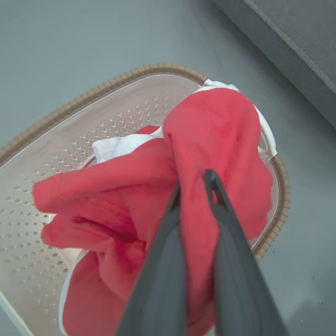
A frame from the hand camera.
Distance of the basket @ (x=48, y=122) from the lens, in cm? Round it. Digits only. 24
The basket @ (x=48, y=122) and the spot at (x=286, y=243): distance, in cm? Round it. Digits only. 37
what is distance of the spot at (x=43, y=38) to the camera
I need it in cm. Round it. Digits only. 42
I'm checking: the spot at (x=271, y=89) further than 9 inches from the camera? yes
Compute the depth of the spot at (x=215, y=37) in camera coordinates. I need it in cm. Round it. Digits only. 44
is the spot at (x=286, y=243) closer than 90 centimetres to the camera yes
